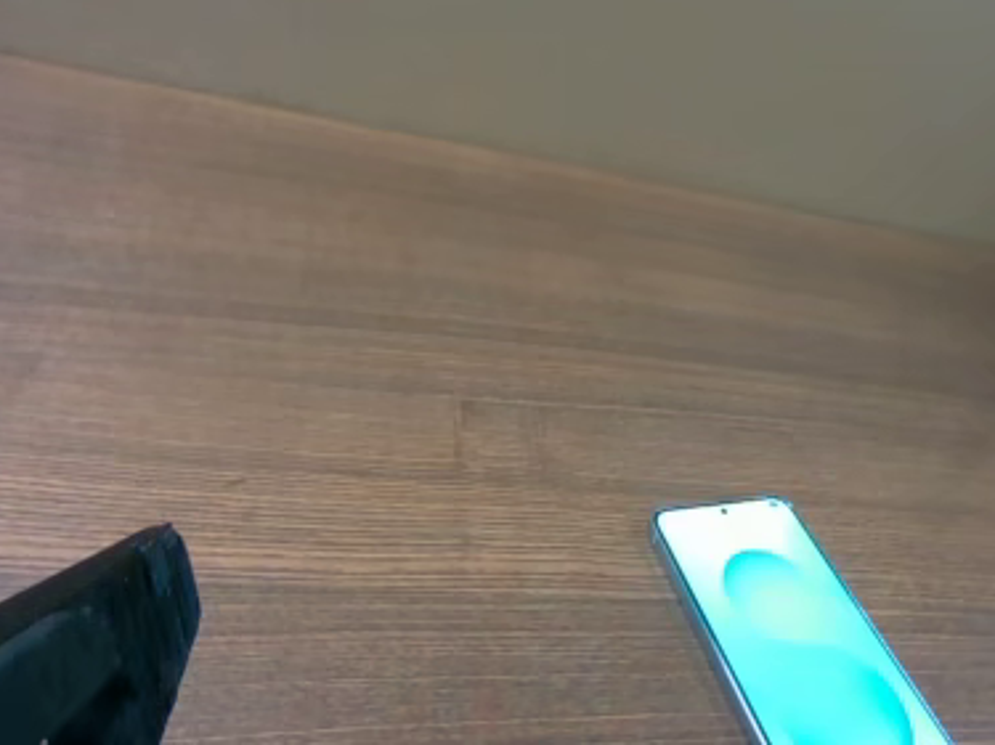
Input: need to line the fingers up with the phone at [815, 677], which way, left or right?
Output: In this image, the phone at [815, 677] sits on the gripper's right.
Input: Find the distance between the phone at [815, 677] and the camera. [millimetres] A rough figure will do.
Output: The z-distance from the camera to the phone at [815, 677] is 303 millimetres.
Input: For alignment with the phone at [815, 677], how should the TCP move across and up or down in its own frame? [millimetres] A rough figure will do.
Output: The in-plane displacement from the gripper axis to the phone at [815, 677] amounts to 68 millimetres right and 191 millimetres down.
